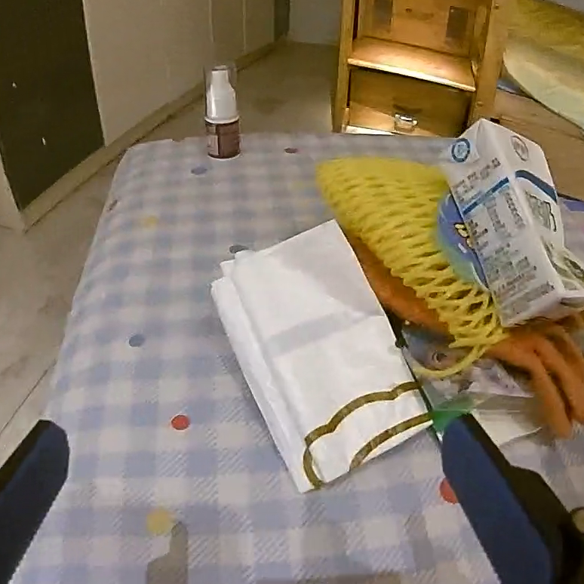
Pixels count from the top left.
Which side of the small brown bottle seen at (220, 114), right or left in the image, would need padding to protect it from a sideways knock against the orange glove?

right

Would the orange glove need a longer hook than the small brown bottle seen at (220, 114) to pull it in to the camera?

no

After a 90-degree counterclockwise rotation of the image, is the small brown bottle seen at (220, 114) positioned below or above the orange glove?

below

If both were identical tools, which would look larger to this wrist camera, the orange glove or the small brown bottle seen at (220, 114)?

the orange glove

